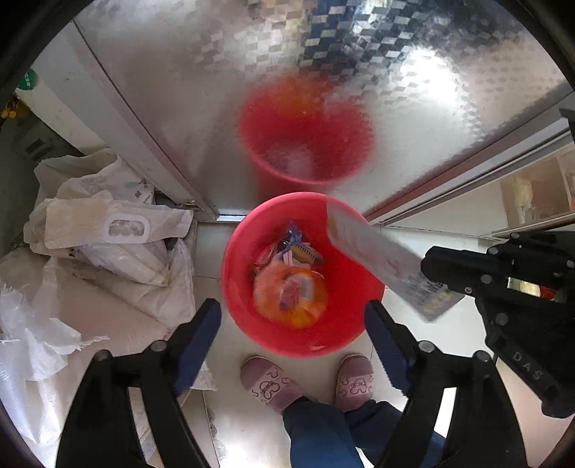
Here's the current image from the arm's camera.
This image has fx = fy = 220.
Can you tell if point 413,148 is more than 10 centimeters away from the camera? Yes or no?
Yes

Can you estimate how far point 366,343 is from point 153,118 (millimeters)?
635 millimeters or so.

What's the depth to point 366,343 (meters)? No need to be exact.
I'd say 0.53 meters.

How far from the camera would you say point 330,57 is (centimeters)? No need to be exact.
Point 330,57 sits about 9 centimeters away.

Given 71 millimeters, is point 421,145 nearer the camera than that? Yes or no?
No

